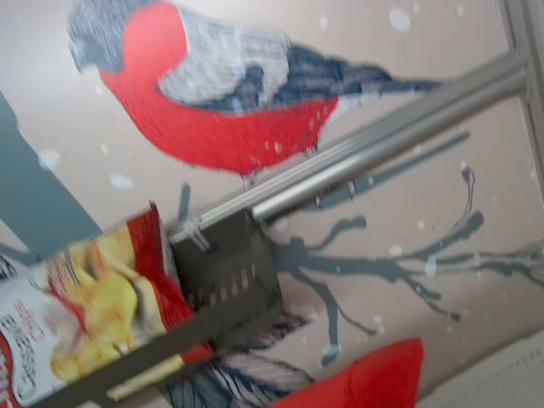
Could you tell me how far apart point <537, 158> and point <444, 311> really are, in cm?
Somewhere around 26.1 centimetres.

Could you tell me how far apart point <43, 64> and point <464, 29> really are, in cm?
Somewhere around 48.7 centimetres.

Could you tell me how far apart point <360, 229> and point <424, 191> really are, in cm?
Somewhere around 10.5 centimetres.

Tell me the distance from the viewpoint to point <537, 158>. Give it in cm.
Estimated at 49.2 centimetres.

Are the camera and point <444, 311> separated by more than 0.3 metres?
yes

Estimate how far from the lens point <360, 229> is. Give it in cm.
Close to 55.0 centimetres.

